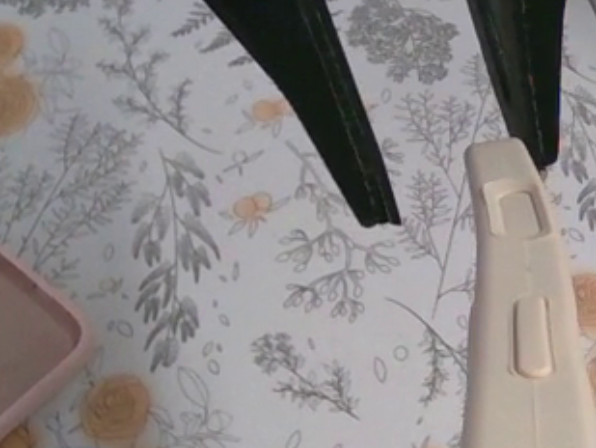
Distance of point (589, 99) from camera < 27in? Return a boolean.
true
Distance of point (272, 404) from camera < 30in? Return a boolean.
true
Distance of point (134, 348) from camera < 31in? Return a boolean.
true
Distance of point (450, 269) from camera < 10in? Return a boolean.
false
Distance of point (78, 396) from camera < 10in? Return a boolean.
false
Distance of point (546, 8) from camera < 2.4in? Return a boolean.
false
